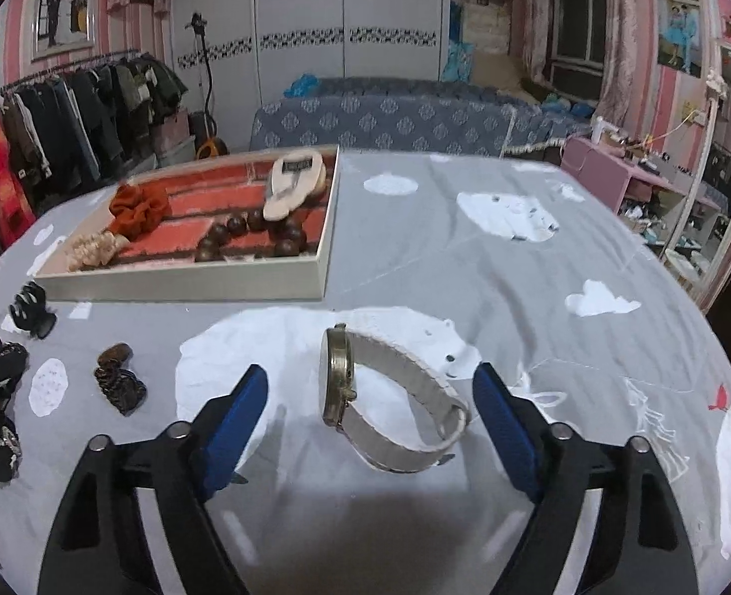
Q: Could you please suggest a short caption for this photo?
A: Gripper around a pale-strapped wristwatch
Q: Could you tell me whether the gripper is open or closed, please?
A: The gripper is open, with its two fingers well apart.
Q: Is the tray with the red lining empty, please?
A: No, it holds several items.
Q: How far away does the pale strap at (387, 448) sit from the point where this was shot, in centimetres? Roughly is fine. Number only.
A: 11
